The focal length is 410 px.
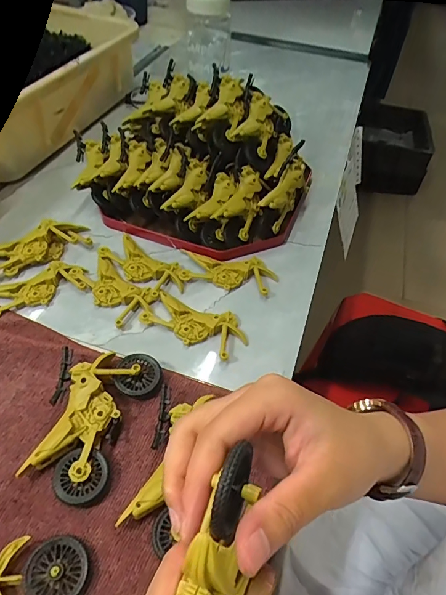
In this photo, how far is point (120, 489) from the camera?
284 millimetres

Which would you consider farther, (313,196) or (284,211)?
(313,196)

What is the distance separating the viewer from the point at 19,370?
33.8 centimetres

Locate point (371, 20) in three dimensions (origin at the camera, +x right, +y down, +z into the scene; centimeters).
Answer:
(37.5, -70.1, 103.0)

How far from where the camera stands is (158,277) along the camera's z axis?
41.9 centimetres

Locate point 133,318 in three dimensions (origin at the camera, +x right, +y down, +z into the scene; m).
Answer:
(-0.085, 0.020, 0.387)

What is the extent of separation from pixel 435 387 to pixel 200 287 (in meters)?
0.43

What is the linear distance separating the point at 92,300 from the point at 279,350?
185 mm

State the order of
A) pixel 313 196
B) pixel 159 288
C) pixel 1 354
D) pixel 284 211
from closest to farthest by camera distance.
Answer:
pixel 1 354 → pixel 159 288 → pixel 284 211 → pixel 313 196

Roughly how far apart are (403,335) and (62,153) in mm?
579

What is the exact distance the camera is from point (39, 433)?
12.08 inches

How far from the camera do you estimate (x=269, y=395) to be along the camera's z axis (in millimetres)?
193

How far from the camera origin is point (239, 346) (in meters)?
0.37

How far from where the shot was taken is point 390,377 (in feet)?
2.10

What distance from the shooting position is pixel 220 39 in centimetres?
62.1

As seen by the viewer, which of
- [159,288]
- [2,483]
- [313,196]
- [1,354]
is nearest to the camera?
[2,483]

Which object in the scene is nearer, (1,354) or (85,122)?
(1,354)

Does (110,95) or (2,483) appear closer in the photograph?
(2,483)

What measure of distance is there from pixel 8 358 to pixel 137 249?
163mm

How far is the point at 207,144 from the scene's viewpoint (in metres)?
0.48

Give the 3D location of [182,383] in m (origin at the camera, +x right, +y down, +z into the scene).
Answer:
(-0.034, 0.072, 0.342)

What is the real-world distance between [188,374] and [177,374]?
0.01 m

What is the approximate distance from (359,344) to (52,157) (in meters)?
0.52
